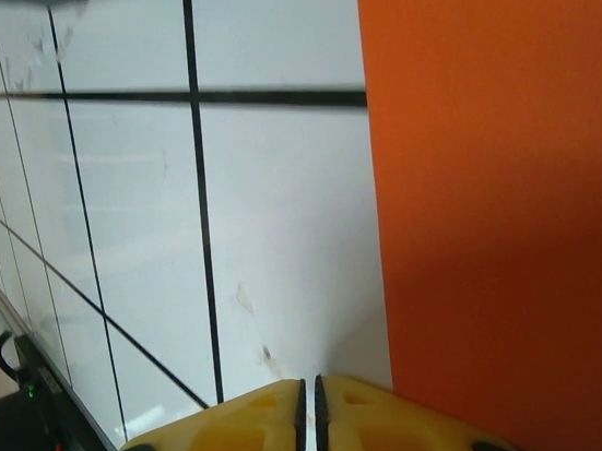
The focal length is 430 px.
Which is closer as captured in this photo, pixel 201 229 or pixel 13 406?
pixel 201 229

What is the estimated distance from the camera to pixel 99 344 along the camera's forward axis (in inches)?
8.82

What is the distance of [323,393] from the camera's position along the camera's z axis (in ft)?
0.259

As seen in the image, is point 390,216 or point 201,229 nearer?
point 390,216

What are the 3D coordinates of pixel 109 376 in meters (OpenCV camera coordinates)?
(-0.101, 0.080, 0.224)

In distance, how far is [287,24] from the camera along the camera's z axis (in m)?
0.080

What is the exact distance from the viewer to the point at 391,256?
73mm

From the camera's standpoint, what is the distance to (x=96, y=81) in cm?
14.9

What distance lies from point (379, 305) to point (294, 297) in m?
0.024

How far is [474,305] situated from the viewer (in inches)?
2.52

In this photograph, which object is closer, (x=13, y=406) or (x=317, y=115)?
(x=317, y=115)

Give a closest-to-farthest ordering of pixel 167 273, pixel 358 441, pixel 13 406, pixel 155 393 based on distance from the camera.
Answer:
pixel 358 441 → pixel 167 273 → pixel 155 393 → pixel 13 406

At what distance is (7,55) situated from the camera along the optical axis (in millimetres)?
225

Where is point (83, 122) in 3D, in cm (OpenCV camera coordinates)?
(-8.4, -4.0, 16.7)

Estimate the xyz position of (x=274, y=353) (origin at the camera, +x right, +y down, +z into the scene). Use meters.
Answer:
(-0.007, 0.032, 0.107)

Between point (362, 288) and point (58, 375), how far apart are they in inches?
13.40

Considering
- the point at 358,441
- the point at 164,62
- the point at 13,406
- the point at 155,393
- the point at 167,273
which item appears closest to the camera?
the point at 358,441

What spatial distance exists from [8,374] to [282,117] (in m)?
0.442

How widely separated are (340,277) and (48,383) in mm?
344

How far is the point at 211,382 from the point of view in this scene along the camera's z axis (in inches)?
5.42

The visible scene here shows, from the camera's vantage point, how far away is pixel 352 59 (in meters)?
0.072
